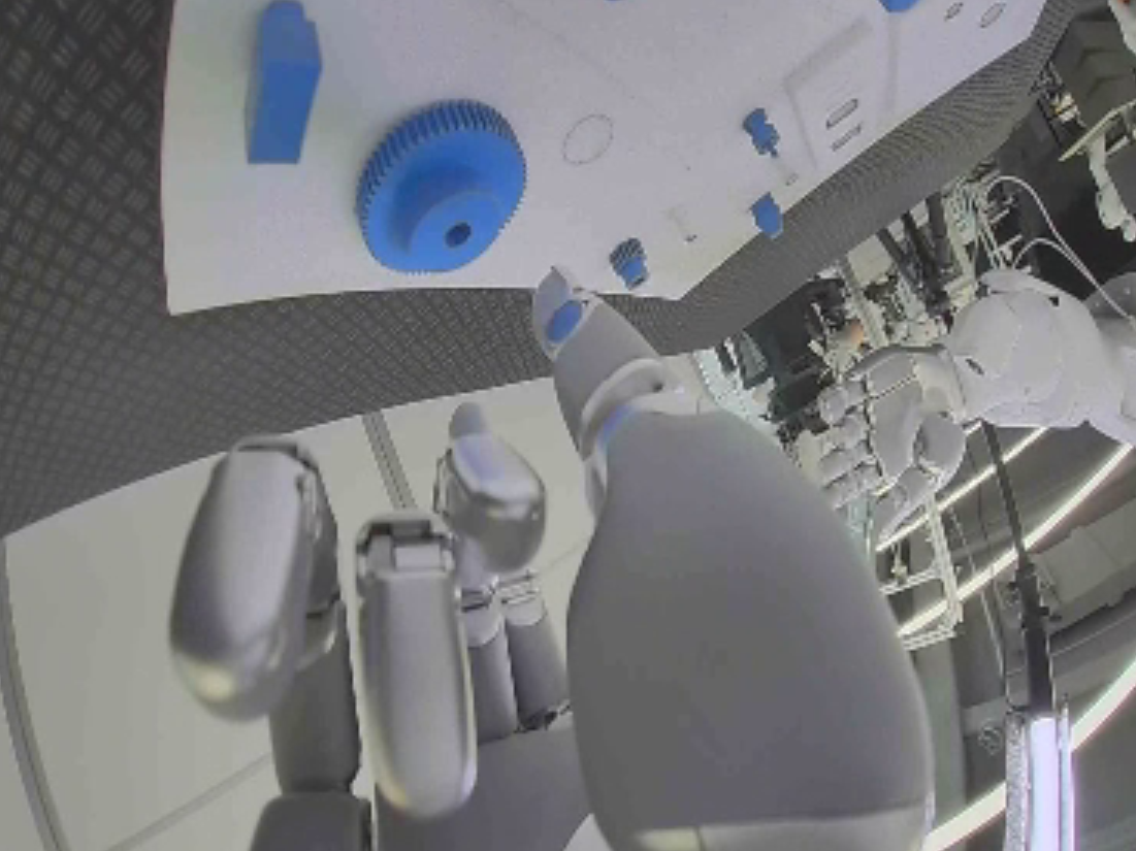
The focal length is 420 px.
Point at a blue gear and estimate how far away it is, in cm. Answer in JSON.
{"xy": [444, 187], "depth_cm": 11.3}
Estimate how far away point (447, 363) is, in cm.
28.7
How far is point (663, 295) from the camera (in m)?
0.368
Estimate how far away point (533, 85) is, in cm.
11.5
